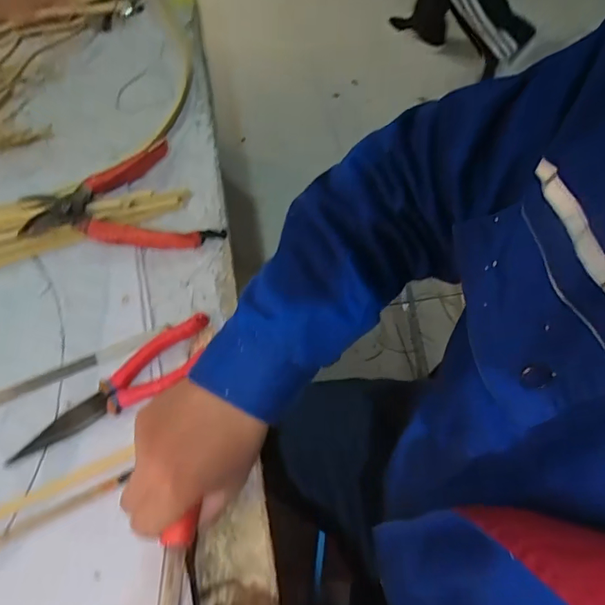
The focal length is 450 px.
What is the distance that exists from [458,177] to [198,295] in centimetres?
26.8

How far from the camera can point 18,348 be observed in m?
0.41

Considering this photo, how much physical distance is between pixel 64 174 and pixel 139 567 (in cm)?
43.4

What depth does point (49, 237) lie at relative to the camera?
0.46 metres

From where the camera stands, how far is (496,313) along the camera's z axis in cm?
26.9

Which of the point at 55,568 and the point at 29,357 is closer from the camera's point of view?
the point at 55,568

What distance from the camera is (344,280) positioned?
0.33 metres

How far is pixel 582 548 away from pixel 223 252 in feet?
1.27

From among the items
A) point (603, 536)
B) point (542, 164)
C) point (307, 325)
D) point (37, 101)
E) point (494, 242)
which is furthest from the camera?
point (37, 101)

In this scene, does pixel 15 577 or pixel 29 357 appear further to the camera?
pixel 29 357

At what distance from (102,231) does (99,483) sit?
24.3 cm

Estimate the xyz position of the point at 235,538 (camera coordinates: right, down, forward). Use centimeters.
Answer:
(-5.2, 18.3, 34.8)

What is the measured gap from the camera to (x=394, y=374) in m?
1.20

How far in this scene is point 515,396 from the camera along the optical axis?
10.51 inches

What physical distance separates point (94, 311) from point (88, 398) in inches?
3.48

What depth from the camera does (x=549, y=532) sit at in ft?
0.68

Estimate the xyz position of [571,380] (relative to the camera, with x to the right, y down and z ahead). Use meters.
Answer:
(0.150, 0.043, 0.250)

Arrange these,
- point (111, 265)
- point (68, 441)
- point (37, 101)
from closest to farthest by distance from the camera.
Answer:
1. point (68, 441)
2. point (111, 265)
3. point (37, 101)

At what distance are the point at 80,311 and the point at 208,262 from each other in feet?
0.43

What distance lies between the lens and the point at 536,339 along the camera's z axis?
258 millimetres

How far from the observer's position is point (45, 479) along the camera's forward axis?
36.0cm

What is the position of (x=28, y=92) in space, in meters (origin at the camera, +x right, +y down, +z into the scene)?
(-0.337, -0.259, 0.552)

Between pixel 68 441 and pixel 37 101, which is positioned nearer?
pixel 68 441
